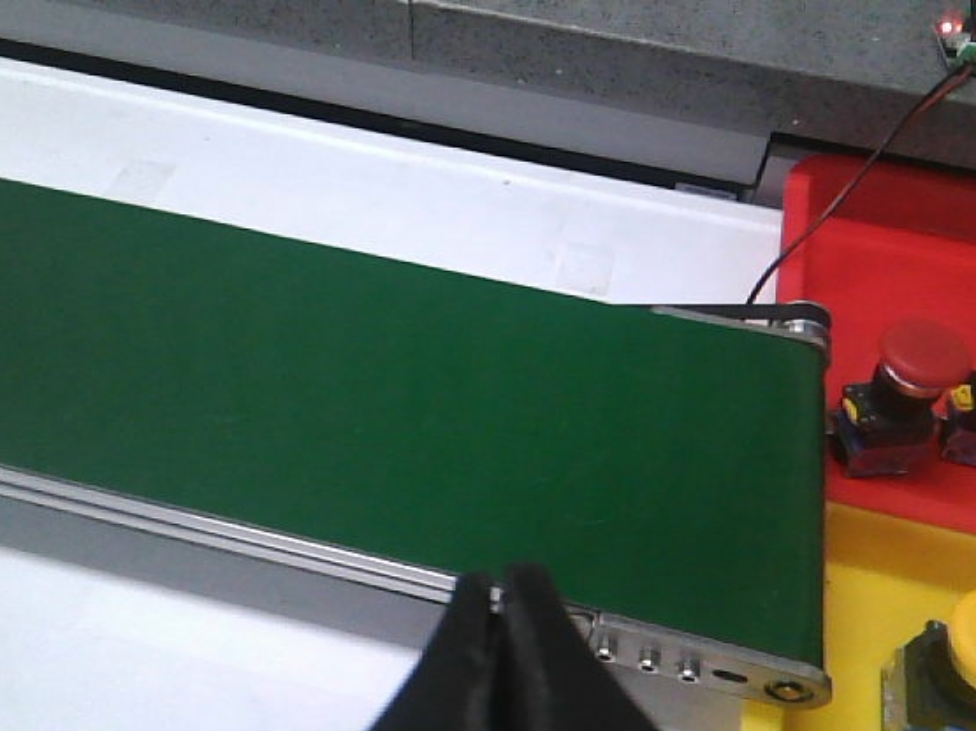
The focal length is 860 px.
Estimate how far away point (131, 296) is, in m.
0.378
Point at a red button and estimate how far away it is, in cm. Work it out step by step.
Location: (924, 352)
Edges: (880, 354), (969, 354)
Size in pixels = 969 - 880 = 89 px
Actual size ≈ 3.6 cm
Depth = focal length × actual size / size in pixels = 860 × 3.6 / 89 = 34.8 cm
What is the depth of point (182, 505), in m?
0.313
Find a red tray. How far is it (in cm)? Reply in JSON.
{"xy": [954, 250], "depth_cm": 52.0}
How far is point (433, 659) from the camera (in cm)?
8.9
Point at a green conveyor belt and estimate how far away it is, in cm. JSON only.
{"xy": [403, 412], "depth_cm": 34.4}
